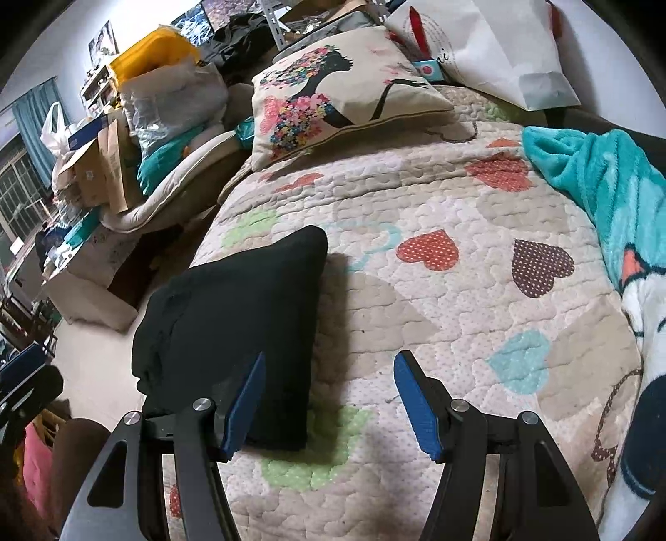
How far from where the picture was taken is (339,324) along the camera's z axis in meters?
0.226

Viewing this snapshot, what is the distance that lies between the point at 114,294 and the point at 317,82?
1210mm

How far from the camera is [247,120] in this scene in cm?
56.9

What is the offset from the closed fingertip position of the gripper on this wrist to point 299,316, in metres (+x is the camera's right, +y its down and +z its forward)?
(-0.022, -0.015, 0.057)

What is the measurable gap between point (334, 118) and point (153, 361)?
0.434 m

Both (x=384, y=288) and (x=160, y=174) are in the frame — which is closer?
(x=384, y=288)

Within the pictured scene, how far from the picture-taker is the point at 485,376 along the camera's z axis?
15.4 cm

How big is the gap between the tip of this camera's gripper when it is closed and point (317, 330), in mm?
101

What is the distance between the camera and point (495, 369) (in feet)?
0.505

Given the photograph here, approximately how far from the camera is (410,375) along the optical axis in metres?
0.092

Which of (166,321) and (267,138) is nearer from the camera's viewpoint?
(166,321)

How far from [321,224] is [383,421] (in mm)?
248

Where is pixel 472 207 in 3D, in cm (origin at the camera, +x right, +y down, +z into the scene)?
(17.2, -9.5, 26.1)

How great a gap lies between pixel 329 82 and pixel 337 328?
422 mm

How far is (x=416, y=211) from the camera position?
0.941ft

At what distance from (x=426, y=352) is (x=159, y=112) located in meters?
0.924

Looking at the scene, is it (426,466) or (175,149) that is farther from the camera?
(175,149)

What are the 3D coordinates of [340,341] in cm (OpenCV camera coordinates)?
(1.0, 4.6, 21.4)

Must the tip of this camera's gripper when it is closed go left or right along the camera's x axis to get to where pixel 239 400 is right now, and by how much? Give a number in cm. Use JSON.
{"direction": "left", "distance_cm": 3.3}

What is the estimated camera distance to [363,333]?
21.3 cm

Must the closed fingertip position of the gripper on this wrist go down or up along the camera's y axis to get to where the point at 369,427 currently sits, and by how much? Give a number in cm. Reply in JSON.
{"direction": "down", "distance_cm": 6.2}

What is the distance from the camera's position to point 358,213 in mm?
317

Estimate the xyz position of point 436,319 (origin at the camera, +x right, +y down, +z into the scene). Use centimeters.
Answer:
(9.0, 2.7, 19.9)

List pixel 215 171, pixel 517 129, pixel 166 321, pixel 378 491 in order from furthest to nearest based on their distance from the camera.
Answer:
pixel 215 171, pixel 517 129, pixel 166 321, pixel 378 491

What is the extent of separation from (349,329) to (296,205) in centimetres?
22.7

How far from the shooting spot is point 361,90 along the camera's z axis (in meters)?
0.335

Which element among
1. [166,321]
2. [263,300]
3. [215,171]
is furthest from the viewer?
[215,171]
